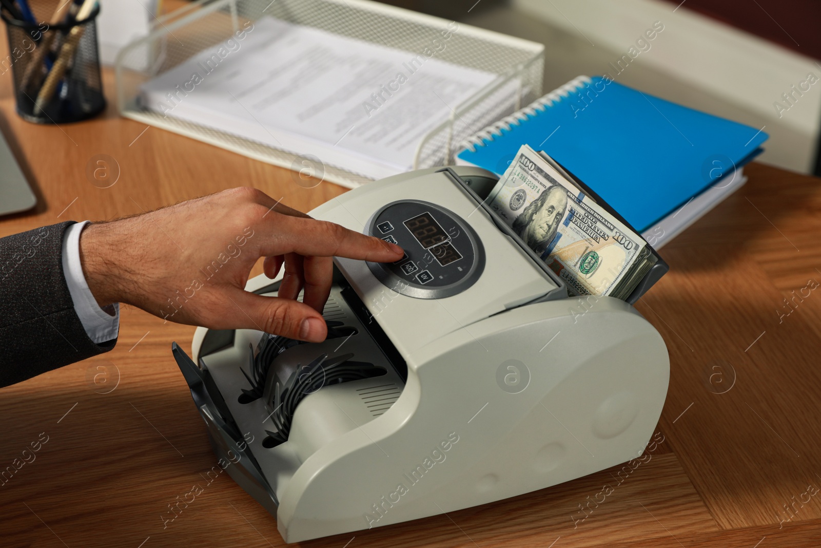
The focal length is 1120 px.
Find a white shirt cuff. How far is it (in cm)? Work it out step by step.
Position in the image: (82, 293)
Edges: (65, 229), (105, 341)
Span in the image = √((105 − 65)² + (341 − 229)²) = 119 px
Real span ≈ 8.7 cm
Distance from the camera = focal length × real span ÷ span in the image = 1120 × 8.7 ÷ 119 = 81.9 cm
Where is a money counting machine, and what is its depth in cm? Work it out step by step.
Position in the image: (427, 372)
Edges: (205, 417), (652, 327)
Span in the image = √((652 − 205)² + (417 − 327)²) = 456 px
Real span ≈ 32.1 cm
Distance from the camera = focal length × real span ÷ span in the image = 1120 × 32.1 ÷ 456 = 78.8 cm
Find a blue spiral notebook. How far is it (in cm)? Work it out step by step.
Position in the image: (622, 145)
Edges: (467, 140), (755, 155)
Span in the image = √((755 − 467)² + (155 − 140)²) = 288 px
Real span ≈ 27.3 cm
Distance from the camera = focal length × real span ÷ span in the image = 1120 × 27.3 ÷ 288 = 106.2 cm
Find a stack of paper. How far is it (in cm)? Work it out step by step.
Position in the image: (320, 95)
Edges: (143, 86), (507, 105)
Span in the image = √((507 − 143)² + (105 − 86)²) = 364 px
Real span ≈ 38.5 cm
Distance from the camera = focal length × real span ÷ span in the image = 1120 × 38.5 ÷ 364 = 118.5 cm
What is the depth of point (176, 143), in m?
1.149
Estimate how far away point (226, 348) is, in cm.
87.8
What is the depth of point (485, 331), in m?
0.746
